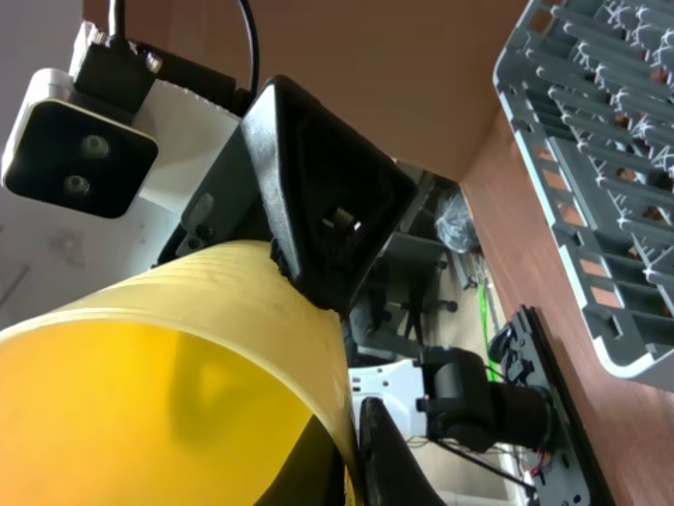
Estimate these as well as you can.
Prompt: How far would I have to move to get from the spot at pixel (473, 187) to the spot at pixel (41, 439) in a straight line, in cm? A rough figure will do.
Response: 83 centimeters

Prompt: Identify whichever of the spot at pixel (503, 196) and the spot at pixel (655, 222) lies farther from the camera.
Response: the spot at pixel (503, 196)

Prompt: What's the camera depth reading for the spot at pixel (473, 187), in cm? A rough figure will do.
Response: 85 centimeters

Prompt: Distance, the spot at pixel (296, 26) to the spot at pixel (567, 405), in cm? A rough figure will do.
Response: 65 centimeters

